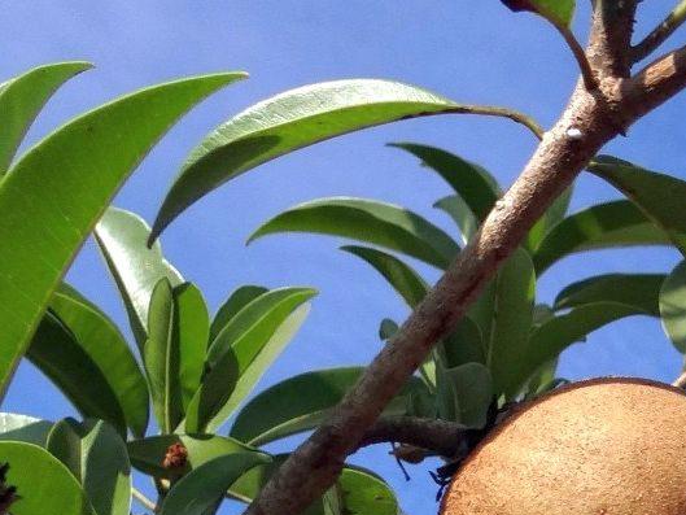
Q: Please tell me the depth of the sunlit leaf at [293, 131] as seen from the camera. A rough figure will do.
A: 44 cm.
